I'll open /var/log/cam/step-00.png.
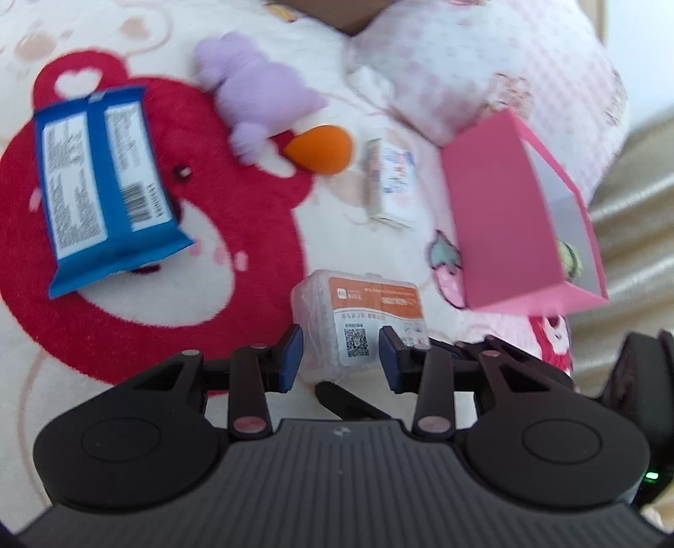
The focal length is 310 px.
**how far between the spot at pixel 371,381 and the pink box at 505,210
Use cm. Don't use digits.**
Twenty centimetres

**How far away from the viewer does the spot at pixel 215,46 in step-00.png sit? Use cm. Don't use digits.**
Eighteen centimetres

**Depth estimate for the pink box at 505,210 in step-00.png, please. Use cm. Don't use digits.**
Twenty-eight centimetres

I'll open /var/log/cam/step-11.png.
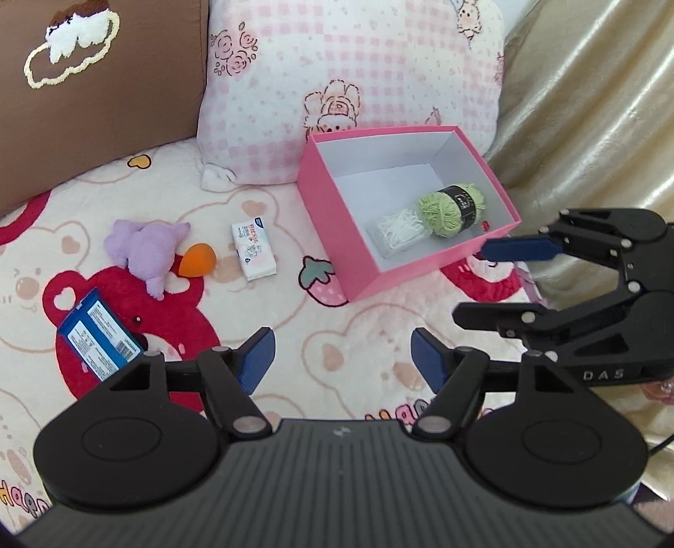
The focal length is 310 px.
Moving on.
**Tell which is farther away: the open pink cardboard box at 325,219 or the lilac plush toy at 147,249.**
The open pink cardboard box

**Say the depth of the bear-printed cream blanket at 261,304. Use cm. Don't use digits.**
Thirty-nine centimetres

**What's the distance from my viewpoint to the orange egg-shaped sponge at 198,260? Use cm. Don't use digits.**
Thirty-six centimetres

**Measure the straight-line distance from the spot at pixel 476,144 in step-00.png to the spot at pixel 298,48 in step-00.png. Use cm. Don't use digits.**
Twenty-two centimetres

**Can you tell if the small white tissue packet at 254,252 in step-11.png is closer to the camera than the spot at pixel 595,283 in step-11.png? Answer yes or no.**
Yes

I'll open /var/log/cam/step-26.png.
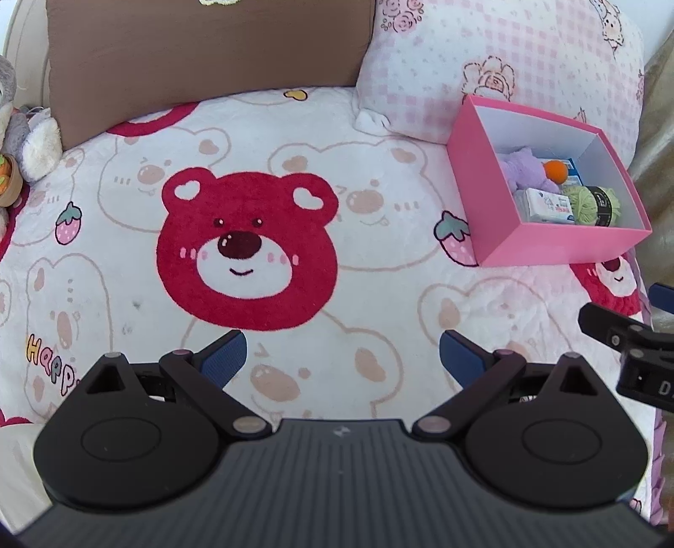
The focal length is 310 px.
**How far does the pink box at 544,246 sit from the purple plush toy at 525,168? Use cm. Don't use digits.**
Fourteen centimetres

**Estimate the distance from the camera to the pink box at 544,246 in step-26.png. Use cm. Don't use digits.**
Thirty-two centimetres

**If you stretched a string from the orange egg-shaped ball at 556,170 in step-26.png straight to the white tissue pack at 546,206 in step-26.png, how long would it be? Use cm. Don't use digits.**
Ten centimetres

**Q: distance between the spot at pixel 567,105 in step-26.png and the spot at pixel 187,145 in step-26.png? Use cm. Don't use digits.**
Sixty-four centimetres

